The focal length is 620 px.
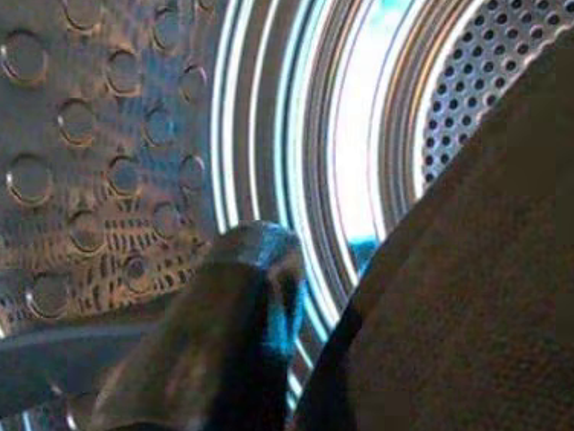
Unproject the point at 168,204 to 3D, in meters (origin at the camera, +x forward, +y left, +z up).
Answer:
(0.419, 0.076, 0.007)

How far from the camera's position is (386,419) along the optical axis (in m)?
0.067

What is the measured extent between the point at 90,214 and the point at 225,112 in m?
0.128

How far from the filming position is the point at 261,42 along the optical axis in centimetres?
44.9

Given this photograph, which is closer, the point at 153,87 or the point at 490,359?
the point at 490,359

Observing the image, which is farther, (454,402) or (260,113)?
(260,113)

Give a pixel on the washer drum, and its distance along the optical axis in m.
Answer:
(55, 86), 0.334 m

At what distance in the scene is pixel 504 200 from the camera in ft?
0.227

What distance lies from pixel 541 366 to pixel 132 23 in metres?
0.353

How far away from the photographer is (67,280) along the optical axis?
0.347m

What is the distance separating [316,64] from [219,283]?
0.417 m

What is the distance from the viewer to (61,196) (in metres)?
0.346

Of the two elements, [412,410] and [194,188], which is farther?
[194,188]

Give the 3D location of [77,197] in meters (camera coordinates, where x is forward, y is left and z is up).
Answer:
(0.355, 0.114, 0.009)

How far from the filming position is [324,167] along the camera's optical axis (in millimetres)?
491

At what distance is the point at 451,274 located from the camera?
7.0 cm

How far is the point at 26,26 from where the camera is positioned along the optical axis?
30.7cm

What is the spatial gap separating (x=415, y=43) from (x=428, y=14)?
0.023m
